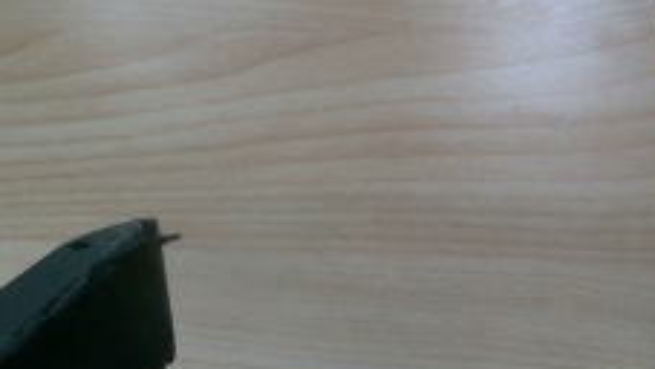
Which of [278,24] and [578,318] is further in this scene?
[278,24]

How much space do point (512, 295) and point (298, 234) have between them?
0.052 meters

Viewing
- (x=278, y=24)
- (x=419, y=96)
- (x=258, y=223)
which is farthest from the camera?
(x=278, y=24)

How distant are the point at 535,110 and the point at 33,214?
0.132 m

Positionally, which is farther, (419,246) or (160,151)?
(160,151)

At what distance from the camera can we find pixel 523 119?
0.532ft

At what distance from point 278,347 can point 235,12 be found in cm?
12.8

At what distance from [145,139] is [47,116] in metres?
0.035

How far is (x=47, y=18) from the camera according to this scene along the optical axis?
0.232m

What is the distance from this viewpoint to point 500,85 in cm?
17.3

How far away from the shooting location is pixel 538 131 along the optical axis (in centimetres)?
15.9

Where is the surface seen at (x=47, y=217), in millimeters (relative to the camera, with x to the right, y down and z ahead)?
(-68, 8, 167)

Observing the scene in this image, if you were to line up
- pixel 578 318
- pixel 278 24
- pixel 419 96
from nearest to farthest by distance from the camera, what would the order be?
1. pixel 578 318
2. pixel 419 96
3. pixel 278 24

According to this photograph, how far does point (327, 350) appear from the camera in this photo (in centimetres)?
12.7

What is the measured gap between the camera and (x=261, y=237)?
0.151 m

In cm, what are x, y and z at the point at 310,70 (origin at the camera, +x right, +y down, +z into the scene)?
(-0.4, -3.4, 19.1)

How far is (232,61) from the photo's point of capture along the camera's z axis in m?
0.200

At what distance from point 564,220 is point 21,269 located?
126mm

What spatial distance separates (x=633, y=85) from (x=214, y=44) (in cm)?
12.8

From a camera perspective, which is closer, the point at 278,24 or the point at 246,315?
the point at 246,315

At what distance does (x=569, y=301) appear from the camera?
0.124 metres

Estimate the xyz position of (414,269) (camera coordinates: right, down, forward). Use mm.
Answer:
(19, 19, 137)

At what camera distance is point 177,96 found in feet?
0.633
